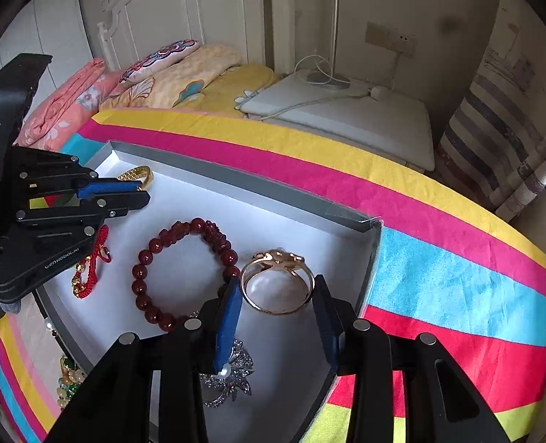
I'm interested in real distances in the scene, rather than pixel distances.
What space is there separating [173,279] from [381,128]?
1.780ft

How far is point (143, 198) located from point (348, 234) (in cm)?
15.8

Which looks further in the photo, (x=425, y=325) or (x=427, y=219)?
(x=427, y=219)

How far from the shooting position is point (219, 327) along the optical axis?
75 mm

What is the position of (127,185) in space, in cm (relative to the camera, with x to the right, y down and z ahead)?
(-12.0, -3.0, 15.5)

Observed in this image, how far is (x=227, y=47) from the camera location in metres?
0.712

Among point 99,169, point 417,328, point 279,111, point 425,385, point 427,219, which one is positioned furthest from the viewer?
point 279,111

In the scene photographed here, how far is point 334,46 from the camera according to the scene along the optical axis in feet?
1.819

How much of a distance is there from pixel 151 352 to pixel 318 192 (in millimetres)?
157

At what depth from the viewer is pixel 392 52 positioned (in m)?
0.514

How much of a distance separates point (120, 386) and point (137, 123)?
34.8 cm

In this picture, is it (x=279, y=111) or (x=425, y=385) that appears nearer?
(x=425, y=385)

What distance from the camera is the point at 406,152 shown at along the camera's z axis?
433 millimetres

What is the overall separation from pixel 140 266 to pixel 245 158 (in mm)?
131

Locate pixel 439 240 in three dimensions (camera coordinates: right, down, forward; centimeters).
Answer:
(13.6, 1.5, 14.5)

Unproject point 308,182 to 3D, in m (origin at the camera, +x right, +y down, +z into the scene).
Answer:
(0.029, -0.032, 0.183)

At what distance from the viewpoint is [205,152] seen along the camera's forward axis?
21.4 cm

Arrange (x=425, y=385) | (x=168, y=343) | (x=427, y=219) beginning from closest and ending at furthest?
1. (x=425, y=385)
2. (x=168, y=343)
3. (x=427, y=219)

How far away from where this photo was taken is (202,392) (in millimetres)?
93

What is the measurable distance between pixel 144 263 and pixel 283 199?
0.108m

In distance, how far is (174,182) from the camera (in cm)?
18.3

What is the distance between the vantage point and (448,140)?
0.407 metres

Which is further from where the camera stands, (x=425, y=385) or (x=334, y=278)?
(x=334, y=278)
